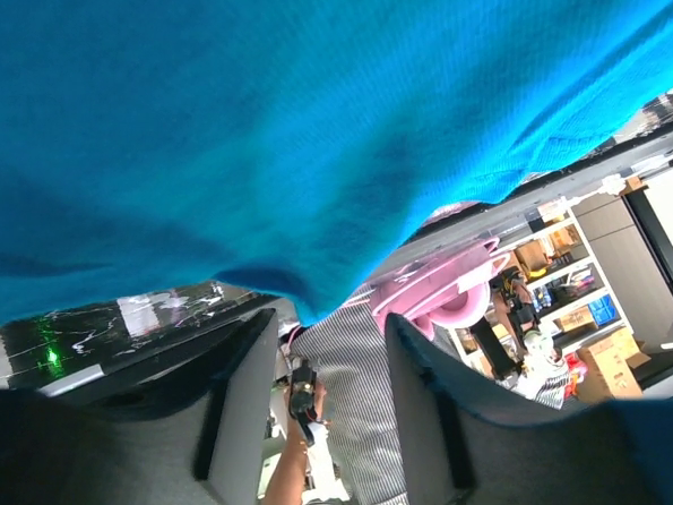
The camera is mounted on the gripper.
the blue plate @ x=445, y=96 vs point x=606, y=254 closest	not found
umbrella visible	false
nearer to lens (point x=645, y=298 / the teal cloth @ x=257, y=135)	teal cloth @ x=257, y=135
